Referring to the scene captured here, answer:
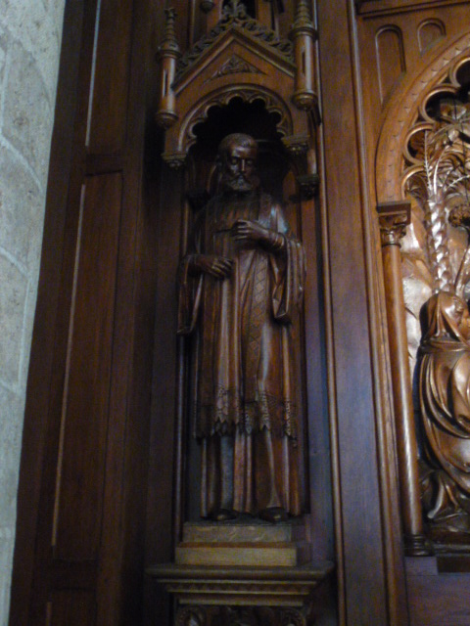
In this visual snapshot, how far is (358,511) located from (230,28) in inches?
82.2

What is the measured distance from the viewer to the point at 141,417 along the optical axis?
2822mm

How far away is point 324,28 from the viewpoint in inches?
128

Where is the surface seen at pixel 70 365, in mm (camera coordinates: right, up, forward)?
(-631, -200, 2781)

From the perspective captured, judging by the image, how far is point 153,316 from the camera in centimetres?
306

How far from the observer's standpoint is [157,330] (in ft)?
10.1

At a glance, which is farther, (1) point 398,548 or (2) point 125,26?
(2) point 125,26

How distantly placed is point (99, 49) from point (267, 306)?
1.51m

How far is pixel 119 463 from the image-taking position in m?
2.61

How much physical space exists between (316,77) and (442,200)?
0.83m

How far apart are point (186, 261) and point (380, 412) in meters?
0.96

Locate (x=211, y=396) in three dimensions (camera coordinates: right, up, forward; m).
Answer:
(-0.09, -0.31, 2.70)

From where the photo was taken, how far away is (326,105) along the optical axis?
10.3 feet

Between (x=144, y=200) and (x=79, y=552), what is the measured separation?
1415 millimetres

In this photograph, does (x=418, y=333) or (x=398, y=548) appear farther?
(x=418, y=333)

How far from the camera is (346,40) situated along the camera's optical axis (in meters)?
3.22

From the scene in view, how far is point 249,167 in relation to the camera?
9.88 ft

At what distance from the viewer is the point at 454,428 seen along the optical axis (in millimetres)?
2945

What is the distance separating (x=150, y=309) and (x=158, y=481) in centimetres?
70

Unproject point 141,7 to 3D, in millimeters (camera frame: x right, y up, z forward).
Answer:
(-435, 1425, 3385)

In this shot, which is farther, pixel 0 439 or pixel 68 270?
pixel 68 270
